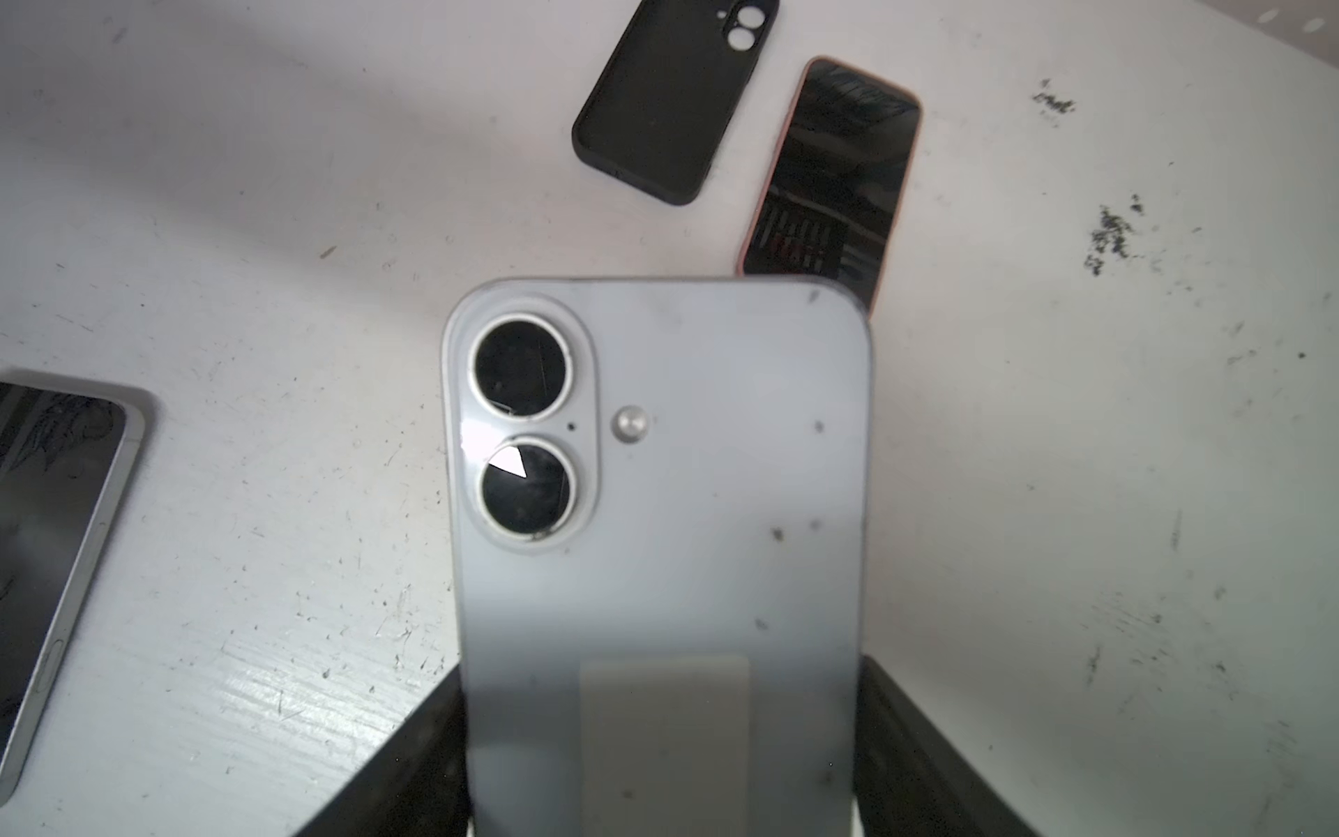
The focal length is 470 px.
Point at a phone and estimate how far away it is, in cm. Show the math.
Pixel: (667, 508)
Opposite edges: (453, 557), (864, 557)
Size in pixels = 864 - 453 = 411 px
Actual size ≈ 7.0 cm
Distance from the camera = focal length * actual size / size in pixels = 470 * 7.0 / 411 = 8.0 cm
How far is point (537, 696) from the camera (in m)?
0.080
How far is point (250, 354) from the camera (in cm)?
21.3
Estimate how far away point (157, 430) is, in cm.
20.2
